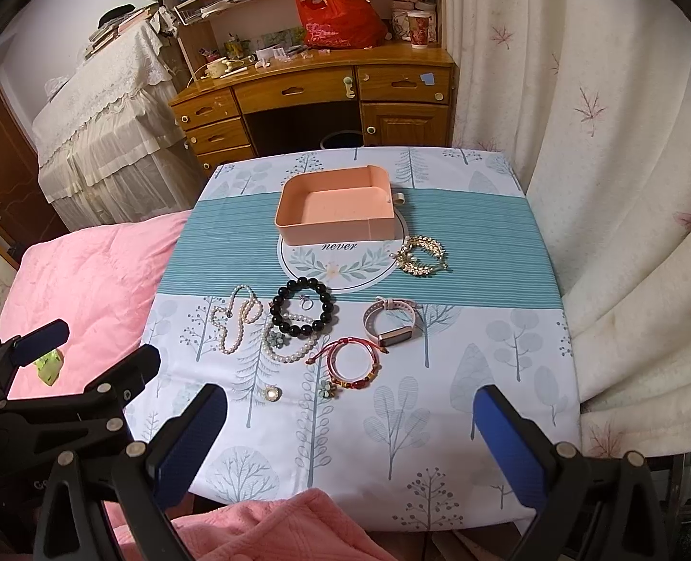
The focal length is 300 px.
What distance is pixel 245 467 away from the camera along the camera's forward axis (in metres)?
0.291

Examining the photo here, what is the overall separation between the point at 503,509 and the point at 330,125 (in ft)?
5.392

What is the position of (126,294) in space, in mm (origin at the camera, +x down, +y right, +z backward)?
(26, -598, -640)

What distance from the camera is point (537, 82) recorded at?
0.366 meters

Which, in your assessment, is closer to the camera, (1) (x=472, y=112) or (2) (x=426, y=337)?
(2) (x=426, y=337)

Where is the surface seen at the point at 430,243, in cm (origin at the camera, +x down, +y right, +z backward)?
(-5.6, 12.6, -42.2)

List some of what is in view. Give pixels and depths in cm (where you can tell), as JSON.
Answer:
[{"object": "gold bracelet", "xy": [420, 255]}, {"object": "empty pink box", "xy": [337, 207], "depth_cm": 49.2}, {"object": "pearl necklace", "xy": [235, 321]}, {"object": "pink watch band", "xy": [393, 323]}, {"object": "curtain", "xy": [637, 210]}, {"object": "red cord bracelet", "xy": [354, 363]}]

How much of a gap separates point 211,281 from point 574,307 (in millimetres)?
553

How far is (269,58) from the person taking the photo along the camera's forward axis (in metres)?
0.988

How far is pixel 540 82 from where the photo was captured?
362mm

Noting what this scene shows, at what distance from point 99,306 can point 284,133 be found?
3.954ft

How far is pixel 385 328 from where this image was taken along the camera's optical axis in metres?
0.366

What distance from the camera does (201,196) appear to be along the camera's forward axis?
583 mm

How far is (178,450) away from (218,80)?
1.385 metres

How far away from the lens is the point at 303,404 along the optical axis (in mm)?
327

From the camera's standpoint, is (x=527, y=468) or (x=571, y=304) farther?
(x=571, y=304)

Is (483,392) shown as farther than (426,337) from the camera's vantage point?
No

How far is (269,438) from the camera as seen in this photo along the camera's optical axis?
30.8cm
